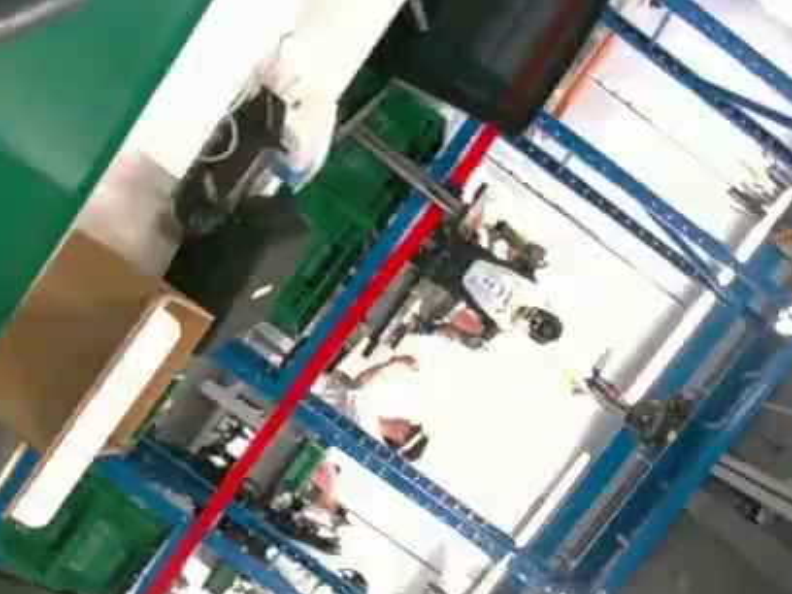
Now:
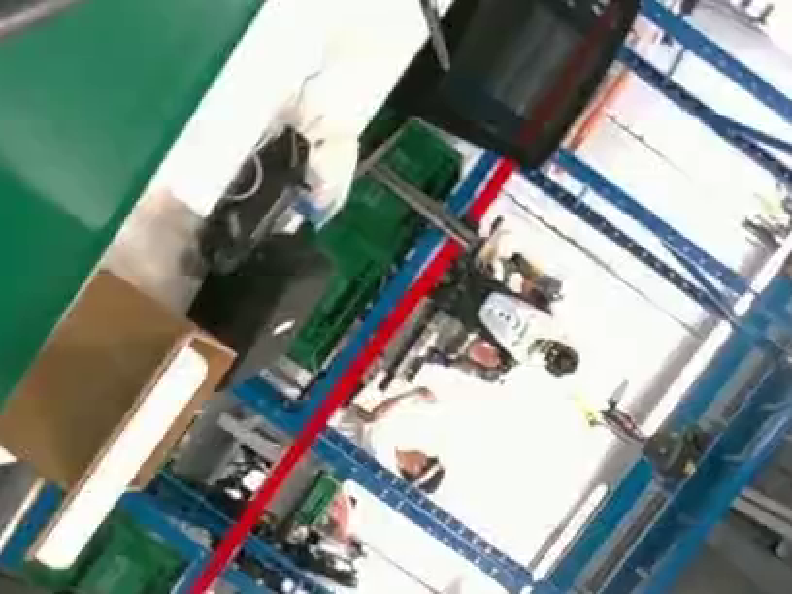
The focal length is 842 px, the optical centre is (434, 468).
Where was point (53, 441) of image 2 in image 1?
[27, 401]
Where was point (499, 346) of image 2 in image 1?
[483, 313]
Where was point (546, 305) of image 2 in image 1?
[530, 273]
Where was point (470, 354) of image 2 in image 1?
[455, 321]
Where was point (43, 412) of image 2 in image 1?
[17, 372]
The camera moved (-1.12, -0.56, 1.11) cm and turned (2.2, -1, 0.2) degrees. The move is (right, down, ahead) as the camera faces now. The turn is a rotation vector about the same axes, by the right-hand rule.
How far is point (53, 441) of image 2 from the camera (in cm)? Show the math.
Match in image 1: (27, 401)
Lens distortion: small
Corrected for the turn = (27, 401) rotated by (-2.2, 1, -0.2) degrees = (46, 435)
Parallax in x = 46 - 53 = -7 px, too small to triangulate
Depth ≈ 86.2 cm
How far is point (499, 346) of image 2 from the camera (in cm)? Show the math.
Match in image 1: (483, 313)
Lens distortion: small
Corrected for the turn = (483, 313) rotated by (-2.2, 1, -0.2) degrees = (497, 346)
Parallax in x = 497 - 499 = -2 px, too small to triangulate
Depth ≈ 427.1 cm
